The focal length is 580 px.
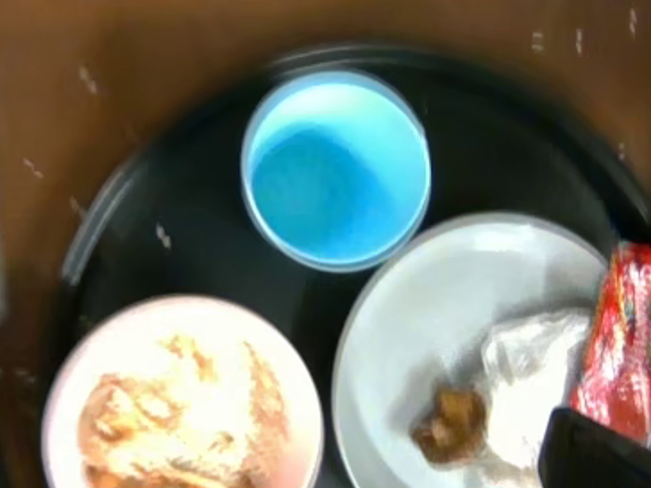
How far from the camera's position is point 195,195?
1.002ft

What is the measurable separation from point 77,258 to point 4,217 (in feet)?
0.162

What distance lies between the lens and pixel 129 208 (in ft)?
0.956

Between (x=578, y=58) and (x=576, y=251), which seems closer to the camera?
(x=576, y=251)

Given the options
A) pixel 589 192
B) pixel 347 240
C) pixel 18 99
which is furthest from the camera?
pixel 589 192

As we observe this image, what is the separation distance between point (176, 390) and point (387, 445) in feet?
0.399

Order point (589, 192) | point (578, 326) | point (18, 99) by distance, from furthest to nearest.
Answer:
point (589, 192) → point (578, 326) → point (18, 99)

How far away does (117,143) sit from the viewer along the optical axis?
11.89 inches

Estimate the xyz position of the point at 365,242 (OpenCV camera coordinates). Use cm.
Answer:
(1.7, -0.1, 25.5)

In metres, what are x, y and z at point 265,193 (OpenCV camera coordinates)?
(-0.033, -0.027, 0.309)

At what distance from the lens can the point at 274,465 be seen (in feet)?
0.932

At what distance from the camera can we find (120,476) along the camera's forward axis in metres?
0.263

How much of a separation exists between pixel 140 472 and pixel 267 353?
82 mm

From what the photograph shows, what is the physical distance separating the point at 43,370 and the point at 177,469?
3.39 inches

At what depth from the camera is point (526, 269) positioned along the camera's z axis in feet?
1.144

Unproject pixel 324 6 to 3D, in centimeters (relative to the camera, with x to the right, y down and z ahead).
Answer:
(-0.1, -13.8, 33.6)

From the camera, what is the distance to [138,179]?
289mm

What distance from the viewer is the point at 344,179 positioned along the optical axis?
0.296 metres

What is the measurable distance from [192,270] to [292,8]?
0.528 feet

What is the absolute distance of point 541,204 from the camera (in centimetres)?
35.6

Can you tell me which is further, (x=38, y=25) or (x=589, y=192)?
(x=589, y=192)

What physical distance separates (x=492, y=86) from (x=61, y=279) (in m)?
0.255
